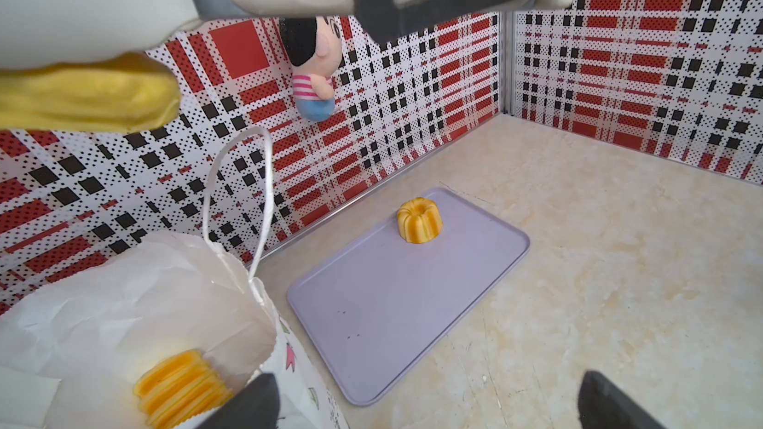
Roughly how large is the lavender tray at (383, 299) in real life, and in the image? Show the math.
True size ≈ 38.0 cm
Edges: (321, 355), (476, 206)
Size in the image = √((476 - 321)² + (355 - 206)²) = 215 px
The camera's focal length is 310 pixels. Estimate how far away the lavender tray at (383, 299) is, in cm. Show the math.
Distance = focal length · true size / size in the image = 310 · 38.0 / 215 = 54.8 cm
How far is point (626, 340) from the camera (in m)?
0.408
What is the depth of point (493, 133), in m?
0.871
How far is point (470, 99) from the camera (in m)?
0.927
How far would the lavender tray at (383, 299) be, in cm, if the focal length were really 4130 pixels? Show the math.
Distance = focal length · true size / size in the image = 4130 · 38.0 / 215 = 730.0 cm
